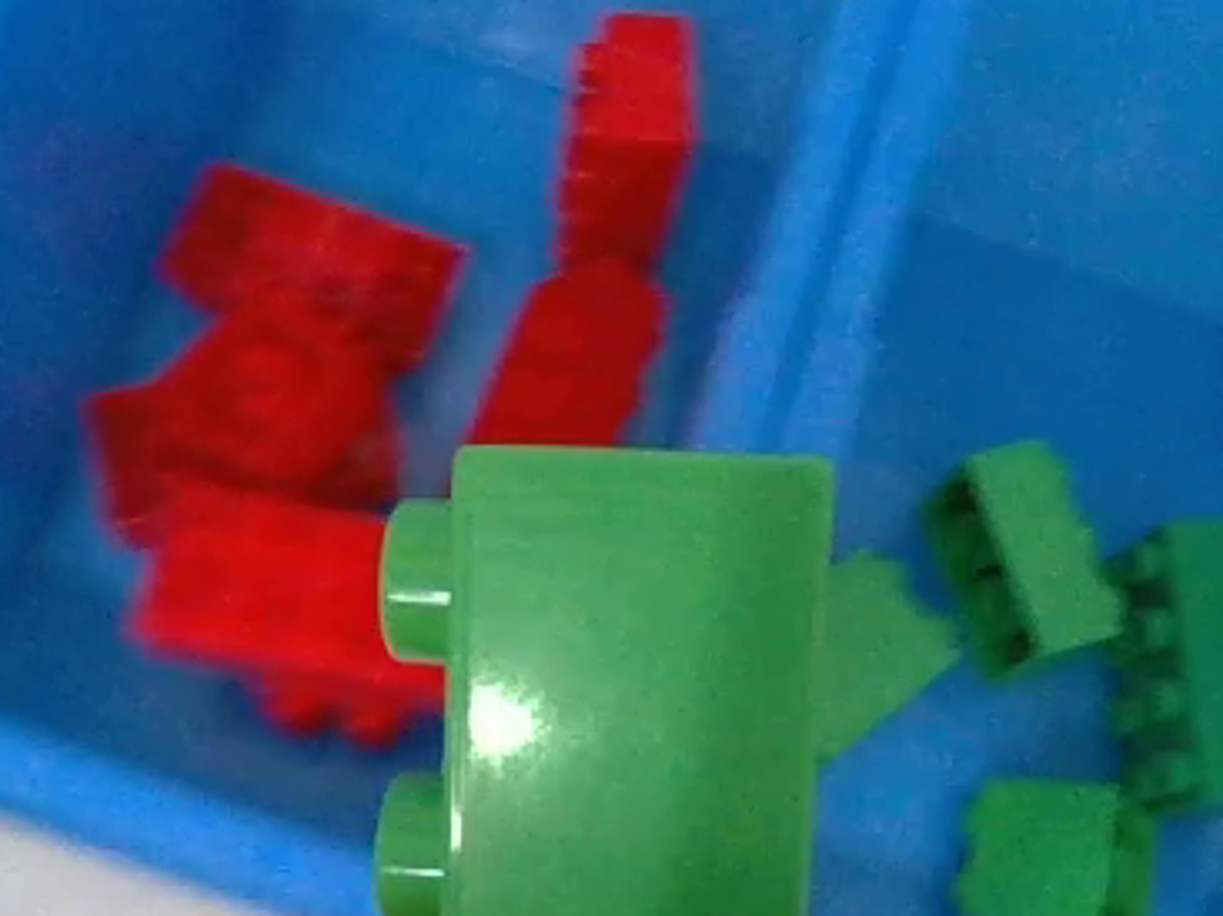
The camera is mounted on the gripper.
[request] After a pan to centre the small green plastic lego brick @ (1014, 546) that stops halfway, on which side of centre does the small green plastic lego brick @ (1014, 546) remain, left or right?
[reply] Right.
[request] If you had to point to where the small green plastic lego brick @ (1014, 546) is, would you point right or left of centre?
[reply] Right.
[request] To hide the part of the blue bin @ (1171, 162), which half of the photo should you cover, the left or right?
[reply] Right.
